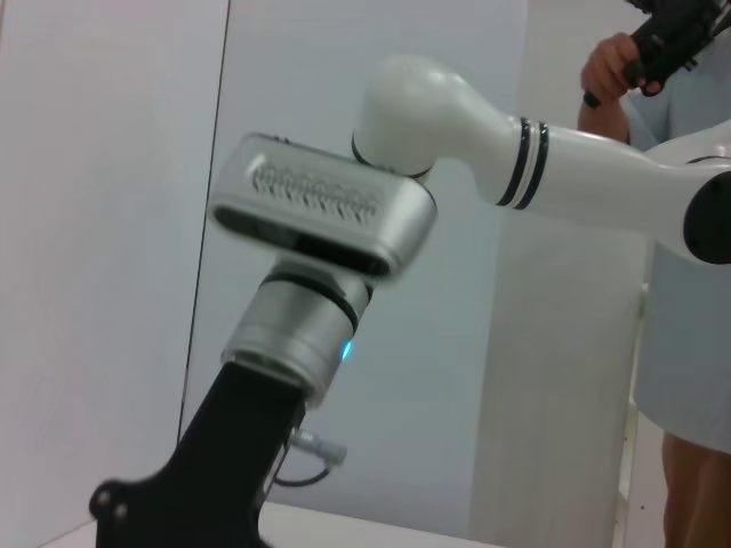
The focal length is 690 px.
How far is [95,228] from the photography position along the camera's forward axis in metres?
0.685

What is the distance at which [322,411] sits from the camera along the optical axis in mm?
896

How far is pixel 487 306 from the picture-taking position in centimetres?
89.8

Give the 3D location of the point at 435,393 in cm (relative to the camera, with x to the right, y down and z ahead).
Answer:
(9.9, 14.9, 88.8)

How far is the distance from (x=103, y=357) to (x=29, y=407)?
0.113 m

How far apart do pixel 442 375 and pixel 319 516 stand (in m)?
0.230

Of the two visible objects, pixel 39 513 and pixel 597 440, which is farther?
pixel 597 440

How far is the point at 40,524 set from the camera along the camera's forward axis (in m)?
0.654

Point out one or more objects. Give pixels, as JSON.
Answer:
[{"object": "person", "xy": [685, 341]}]

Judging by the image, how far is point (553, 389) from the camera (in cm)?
193.1

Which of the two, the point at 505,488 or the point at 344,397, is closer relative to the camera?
the point at 344,397

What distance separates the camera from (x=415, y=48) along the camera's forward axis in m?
0.910

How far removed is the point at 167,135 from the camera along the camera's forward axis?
80.4 centimetres

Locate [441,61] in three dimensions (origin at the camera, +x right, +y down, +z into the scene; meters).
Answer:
(0.109, -0.282, 0.911)

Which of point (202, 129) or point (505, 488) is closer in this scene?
point (202, 129)

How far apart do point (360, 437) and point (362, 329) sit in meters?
0.139

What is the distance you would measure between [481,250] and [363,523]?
36.8cm

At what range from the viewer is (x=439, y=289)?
894 mm
